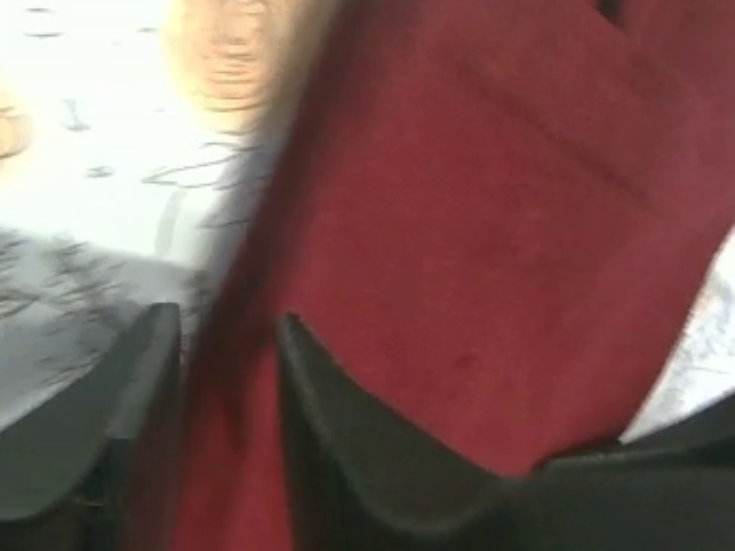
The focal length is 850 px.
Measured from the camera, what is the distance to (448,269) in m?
0.207

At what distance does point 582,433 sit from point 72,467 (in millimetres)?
284

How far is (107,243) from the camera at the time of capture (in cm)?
13.5

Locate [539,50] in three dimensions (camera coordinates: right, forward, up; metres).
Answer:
(0.038, 0.195, 0.051)

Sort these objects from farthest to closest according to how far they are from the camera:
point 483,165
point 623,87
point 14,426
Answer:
point 623,87
point 483,165
point 14,426

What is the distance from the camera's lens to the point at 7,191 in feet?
0.381

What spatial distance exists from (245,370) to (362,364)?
0.127 ft

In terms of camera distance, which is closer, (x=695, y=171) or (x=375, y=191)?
(x=375, y=191)

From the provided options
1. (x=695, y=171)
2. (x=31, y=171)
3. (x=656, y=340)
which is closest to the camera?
(x=31, y=171)

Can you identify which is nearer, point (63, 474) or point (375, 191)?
point (63, 474)

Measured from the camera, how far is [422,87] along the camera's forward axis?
0.168 metres

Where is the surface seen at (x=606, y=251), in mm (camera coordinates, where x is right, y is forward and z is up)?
(72, 274, 8)

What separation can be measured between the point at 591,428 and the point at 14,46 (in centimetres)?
28.4

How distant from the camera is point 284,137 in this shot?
15.8cm

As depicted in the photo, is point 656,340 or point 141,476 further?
point 656,340

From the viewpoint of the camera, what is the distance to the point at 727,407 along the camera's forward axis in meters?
0.370

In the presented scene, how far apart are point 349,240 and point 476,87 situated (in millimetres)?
43

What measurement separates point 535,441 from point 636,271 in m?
0.067

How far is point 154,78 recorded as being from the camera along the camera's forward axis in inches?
5.06

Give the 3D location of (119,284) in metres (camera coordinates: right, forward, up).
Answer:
(-0.042, 0.141, -0.002)

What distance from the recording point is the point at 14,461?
0.078 metres

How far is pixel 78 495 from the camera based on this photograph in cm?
6.8

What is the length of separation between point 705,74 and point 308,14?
17.3 cm
